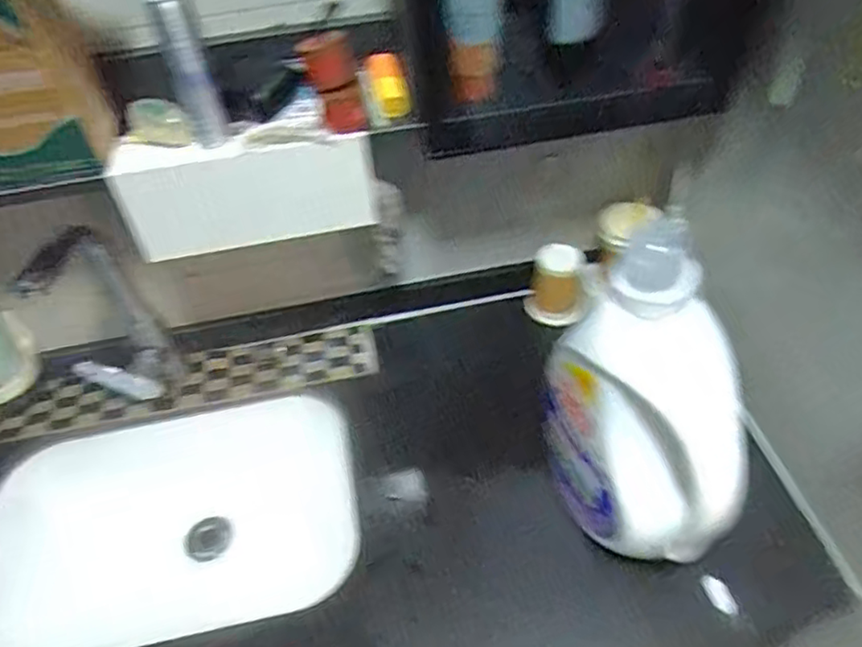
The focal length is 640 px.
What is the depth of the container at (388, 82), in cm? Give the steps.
Edge pixels: (379, 52), (398, 119)
Physical span ≈ 6.5 cm
Apparent span = √((398 − 379)² + (119 − 52)²) = 70 px
Distance = focal length × physical span ÷ apparent span = 640 × 6.5 ÷ 70 = 59.4 cm
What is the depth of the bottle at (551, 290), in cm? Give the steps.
Edge pixels: (555, 242), (555, 327)
Physical span ≈ 11.3 cm
Apparent span = 327 − 242 = 85 px
Distance = focal length × physical span ÷ apparent span = 640 × 11.3 ÷ 85 = 85.1 cm
